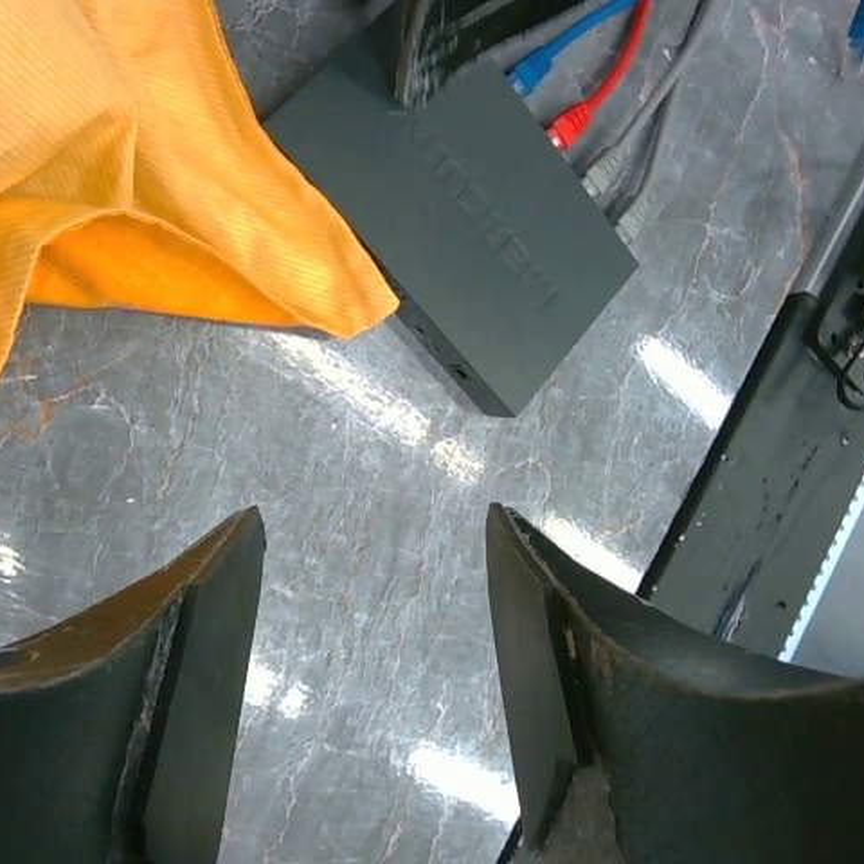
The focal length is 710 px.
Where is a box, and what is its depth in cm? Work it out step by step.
Location: (497, 216)
Edges: (340, 46), (568, 354)
Apparent size = √((568 − 340)² + (354 − 46)²) = 383 px
True size ≈ 15.9 cm
Distance from the camera = focal length × true size / apparent size = 710 × 15.9 / 383 = 29.5 cm
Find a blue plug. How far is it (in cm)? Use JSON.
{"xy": [542, 62], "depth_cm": 31.7}
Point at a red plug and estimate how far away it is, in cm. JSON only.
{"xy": [578, 123], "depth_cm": 32.5}
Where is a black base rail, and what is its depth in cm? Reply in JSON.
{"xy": [803, 398], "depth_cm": 42.3}
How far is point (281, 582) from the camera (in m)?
0.301
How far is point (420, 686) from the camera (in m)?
0.333
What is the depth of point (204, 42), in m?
0.260
